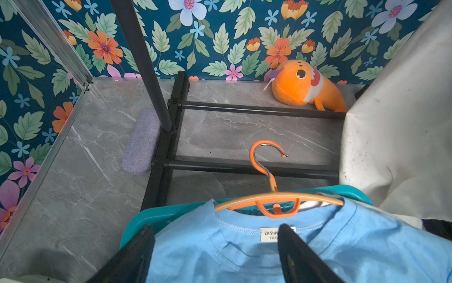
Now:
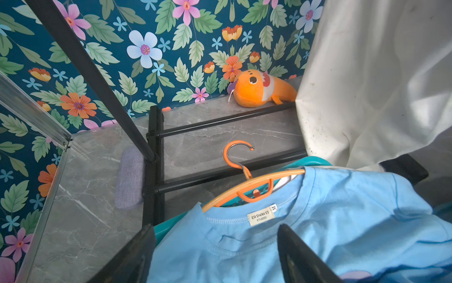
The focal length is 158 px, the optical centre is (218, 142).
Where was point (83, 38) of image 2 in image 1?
out of view
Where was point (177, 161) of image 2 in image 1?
[193, 139]
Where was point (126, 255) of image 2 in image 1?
on the gripper
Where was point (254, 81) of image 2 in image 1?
[302, 75]
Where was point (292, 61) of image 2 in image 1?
[349, 64]
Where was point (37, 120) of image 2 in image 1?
[61, 51]
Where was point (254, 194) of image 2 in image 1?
[273, 209]
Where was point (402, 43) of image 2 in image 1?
out of view
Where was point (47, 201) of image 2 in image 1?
[59, 138]
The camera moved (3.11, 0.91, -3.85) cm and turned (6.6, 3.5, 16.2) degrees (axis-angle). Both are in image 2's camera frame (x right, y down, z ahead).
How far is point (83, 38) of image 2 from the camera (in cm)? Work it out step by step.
In image 1: out of view, so can't triangulate
Depth ≈ 37.0 cm
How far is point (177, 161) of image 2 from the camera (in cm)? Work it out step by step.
In image 1: (193, 139)
Lens distortion: small
Without the rotation = (193, 139) rotated by (-6.6, -3.5, -16.2) degrees = (186, 166)
Disparity in x = 186 − 177 = 9 px, too small to triangulate
Depth ≈ 42.4 cm
